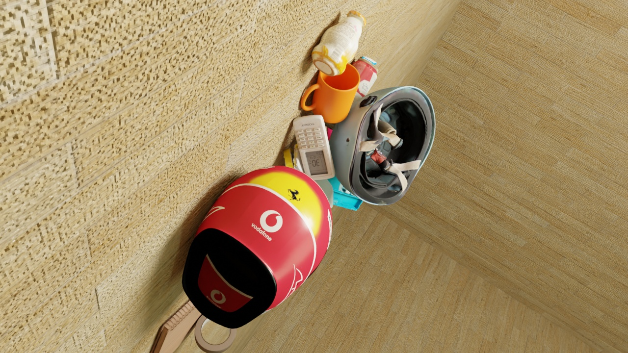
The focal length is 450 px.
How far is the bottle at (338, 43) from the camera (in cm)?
74.6
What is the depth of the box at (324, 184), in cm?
99.4
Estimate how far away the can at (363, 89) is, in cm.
103.5
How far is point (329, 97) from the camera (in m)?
0.82
